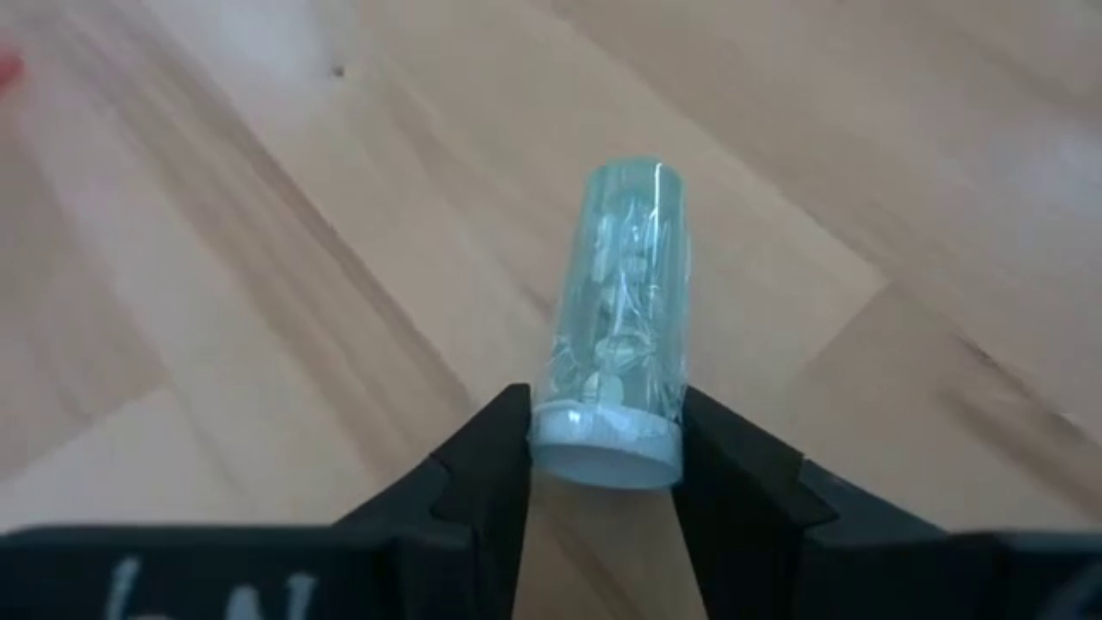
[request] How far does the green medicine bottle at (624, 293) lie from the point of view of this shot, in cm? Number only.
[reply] 10.2
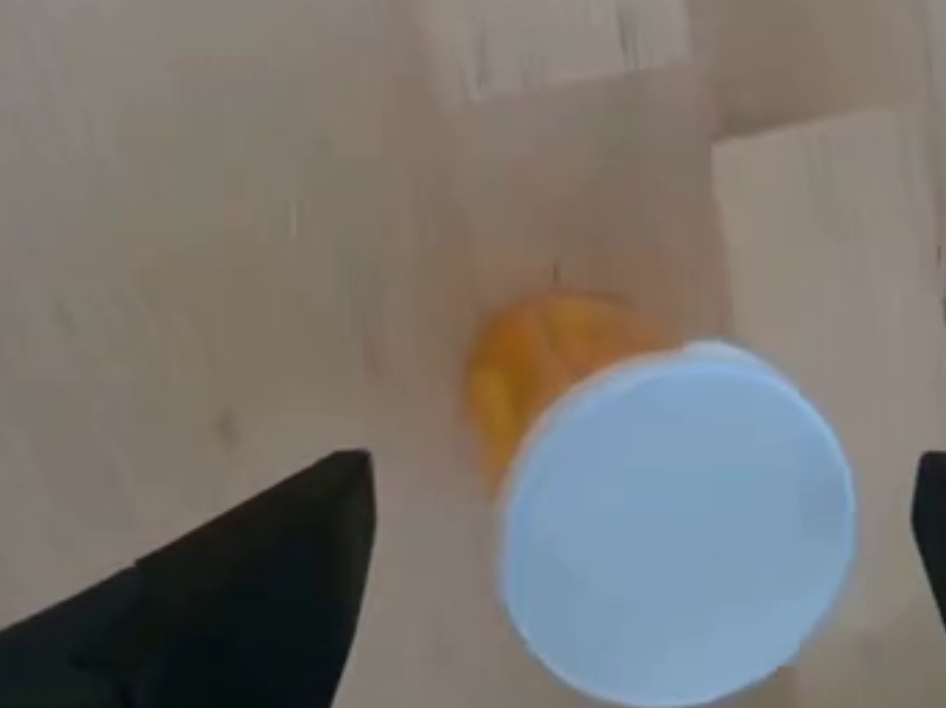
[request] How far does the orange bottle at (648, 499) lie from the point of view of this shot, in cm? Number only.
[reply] 10.1
